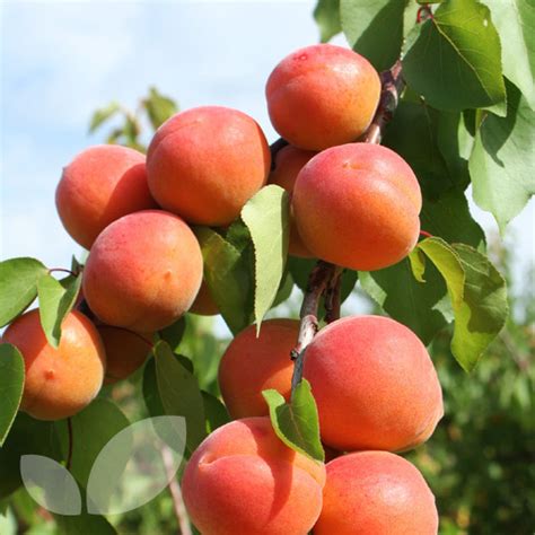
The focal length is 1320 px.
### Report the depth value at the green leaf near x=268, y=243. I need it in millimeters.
Somewhere near 494 mm.

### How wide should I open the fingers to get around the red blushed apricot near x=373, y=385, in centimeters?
Looks like 5.1 cm.

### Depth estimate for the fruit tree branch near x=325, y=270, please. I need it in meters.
Approximately 0.513 m.

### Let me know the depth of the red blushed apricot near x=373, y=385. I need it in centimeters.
45.5 cm or so.

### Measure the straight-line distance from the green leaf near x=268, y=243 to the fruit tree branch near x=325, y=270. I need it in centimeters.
Somewhere around 3.1 cm.

